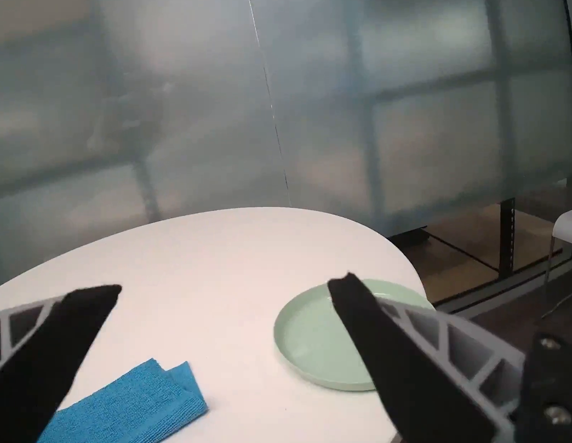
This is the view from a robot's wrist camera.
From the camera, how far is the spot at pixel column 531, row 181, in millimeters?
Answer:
1445 mm.
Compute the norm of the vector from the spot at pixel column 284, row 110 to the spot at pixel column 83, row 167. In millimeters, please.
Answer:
656 mm.
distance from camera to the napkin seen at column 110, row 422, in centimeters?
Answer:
32.8 cm.
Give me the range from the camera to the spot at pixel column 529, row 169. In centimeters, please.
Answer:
142.2 cm.
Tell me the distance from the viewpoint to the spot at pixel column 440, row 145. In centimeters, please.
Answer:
126.4 cm.
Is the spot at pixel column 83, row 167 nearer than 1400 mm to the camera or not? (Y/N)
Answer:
Y.
